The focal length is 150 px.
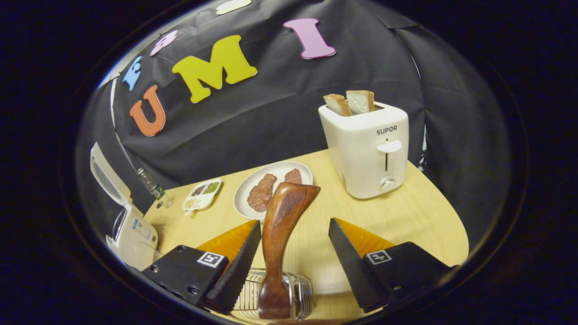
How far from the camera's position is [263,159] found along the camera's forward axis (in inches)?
28.80

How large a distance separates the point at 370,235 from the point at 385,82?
0.763 metres

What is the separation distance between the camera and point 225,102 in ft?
1.823

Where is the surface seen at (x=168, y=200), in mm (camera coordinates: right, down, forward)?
(-543, 175, 457)

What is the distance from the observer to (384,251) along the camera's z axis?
0.204 feet

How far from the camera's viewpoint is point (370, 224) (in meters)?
0.197

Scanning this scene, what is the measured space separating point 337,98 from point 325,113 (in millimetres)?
54

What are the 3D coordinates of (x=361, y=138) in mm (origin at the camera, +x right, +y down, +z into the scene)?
(96, -41, 177)

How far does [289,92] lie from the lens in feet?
1.843

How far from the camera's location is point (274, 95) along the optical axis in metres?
0.564

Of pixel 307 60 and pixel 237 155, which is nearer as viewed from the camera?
pixel 307 60

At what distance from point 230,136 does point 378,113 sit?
63.8cm

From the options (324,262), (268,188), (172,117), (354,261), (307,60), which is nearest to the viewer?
(354,261)

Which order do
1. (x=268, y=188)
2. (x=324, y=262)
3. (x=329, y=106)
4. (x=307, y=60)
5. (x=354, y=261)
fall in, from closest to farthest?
(x=354, y=261)
(x=324, y=262)
(x=329, y=106)
(x=268, y=188)
(x=307, y=60)

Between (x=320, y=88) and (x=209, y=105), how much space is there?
51.4 centimetres

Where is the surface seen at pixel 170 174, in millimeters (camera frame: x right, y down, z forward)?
(-776, 62, 703)

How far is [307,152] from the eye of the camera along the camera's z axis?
73.2cm

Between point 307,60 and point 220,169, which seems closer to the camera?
point 307,60

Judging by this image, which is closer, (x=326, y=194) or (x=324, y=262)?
(x=324, y=262)

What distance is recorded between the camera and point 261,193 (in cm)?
34.6

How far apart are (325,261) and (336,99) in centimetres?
29.9

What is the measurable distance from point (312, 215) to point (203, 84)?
2.403 feet

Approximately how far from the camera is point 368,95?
0.697ft
